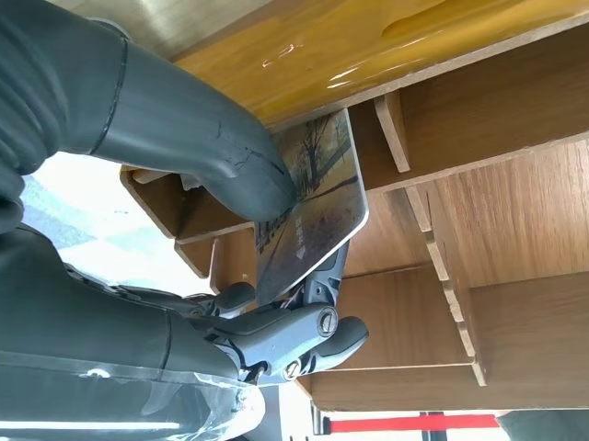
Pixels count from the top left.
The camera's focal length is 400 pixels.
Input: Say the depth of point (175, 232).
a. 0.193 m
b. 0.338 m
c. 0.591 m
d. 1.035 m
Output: a.
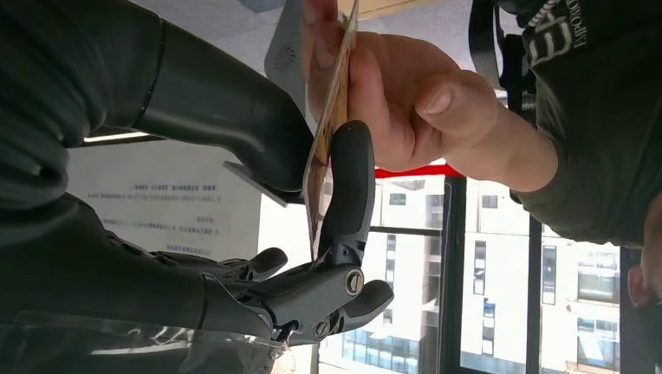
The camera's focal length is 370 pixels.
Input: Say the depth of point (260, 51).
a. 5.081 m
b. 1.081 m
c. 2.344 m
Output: c.
